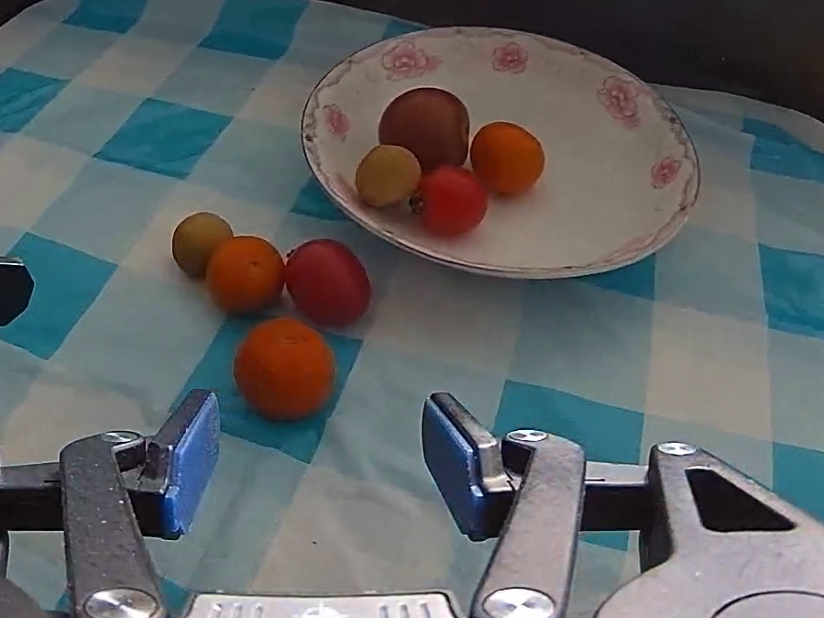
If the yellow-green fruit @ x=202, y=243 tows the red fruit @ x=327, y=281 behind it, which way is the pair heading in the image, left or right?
left
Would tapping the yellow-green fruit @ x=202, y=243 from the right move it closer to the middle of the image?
no
